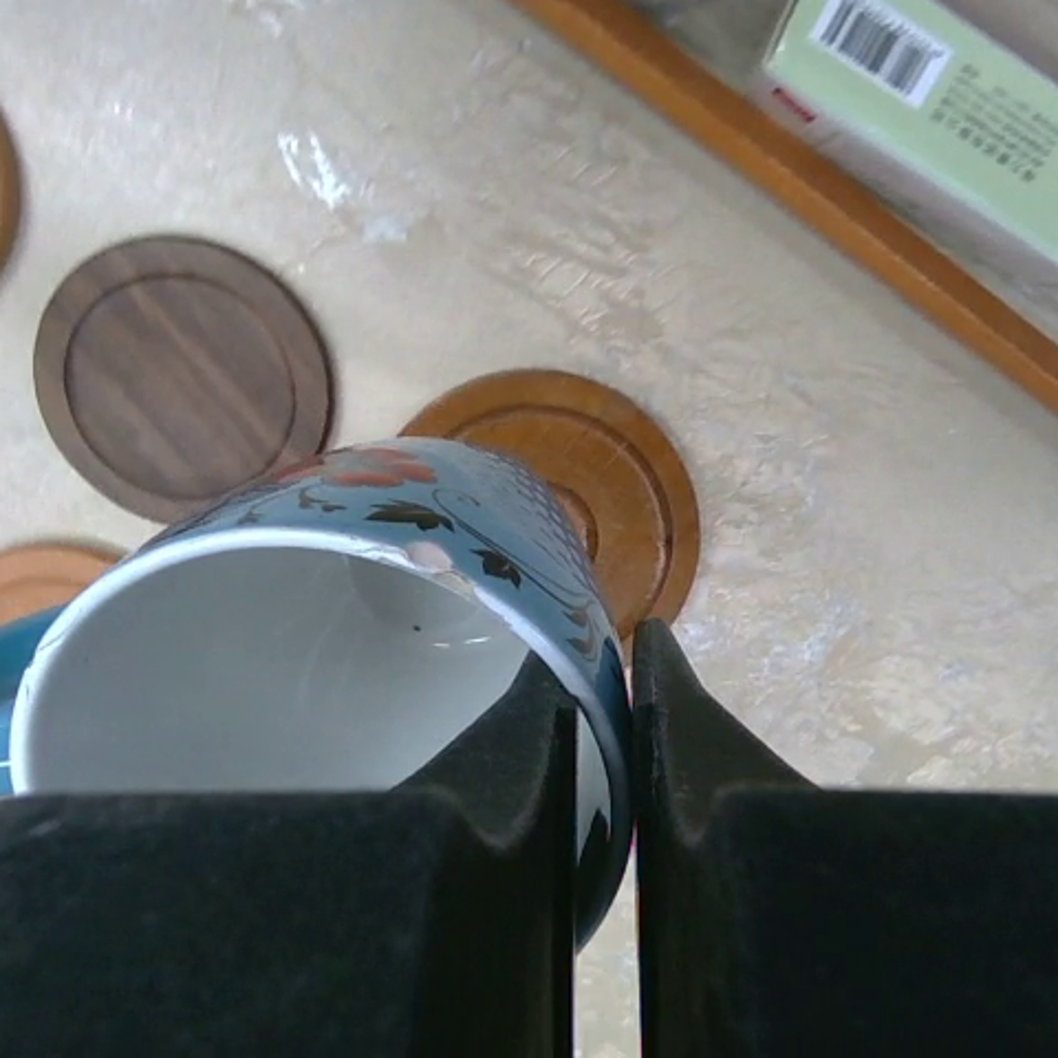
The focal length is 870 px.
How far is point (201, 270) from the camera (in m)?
0.259
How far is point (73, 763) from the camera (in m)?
0.117
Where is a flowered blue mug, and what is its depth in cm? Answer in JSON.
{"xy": [318, 629], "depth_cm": 16.6}
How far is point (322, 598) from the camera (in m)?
0.168
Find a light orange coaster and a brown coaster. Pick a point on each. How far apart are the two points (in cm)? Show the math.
Light orange coaster: at (18, 583), depth: about 28.0 cm
Brown coaster: at (181, 362), depth: about 26.6 cm
Difference in the image plane: about 9.2 cm
Depth difference = 28.0 - 26.6 = 1.4 cm
Total distance = sqrt(difference in the image plane^2 + depth difference^2) = sqrt(9.2^2 + 1.4^2) = 9.3 cm
